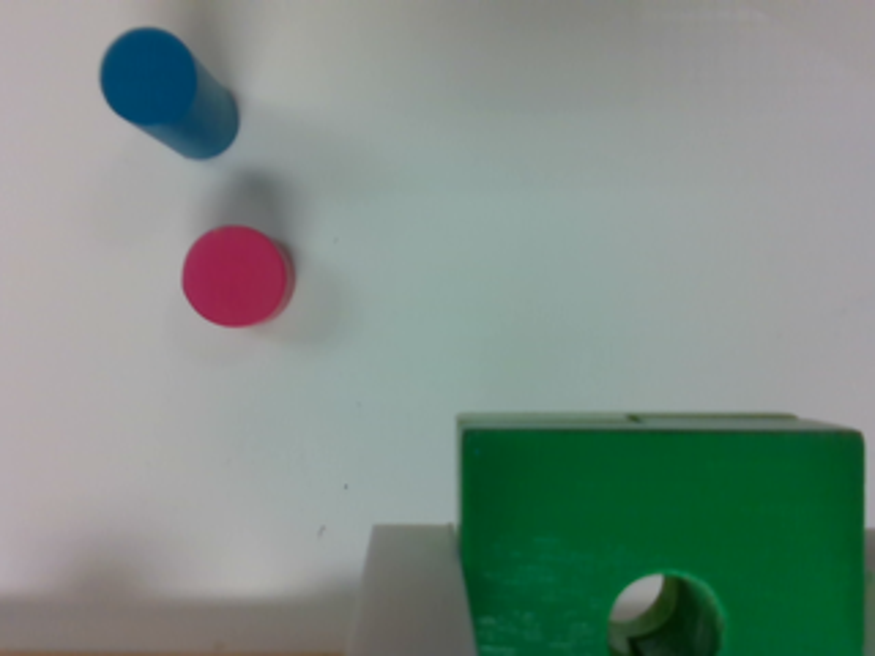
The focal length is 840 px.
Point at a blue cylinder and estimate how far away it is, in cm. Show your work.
Location: (157, 86)
Endpoints: (139, 126), (199, 66)
Span in pixels = sqrt((199 - 139)^2 + (126 - 66)^2) = 85 px
Real span: about 2.5 cm
Depth = focal length * real span / span in pixels = 840 * 2.5 / 85 = 24.7 cm
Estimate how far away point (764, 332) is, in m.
0.32
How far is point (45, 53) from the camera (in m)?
0.30
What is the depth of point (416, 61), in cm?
30.9
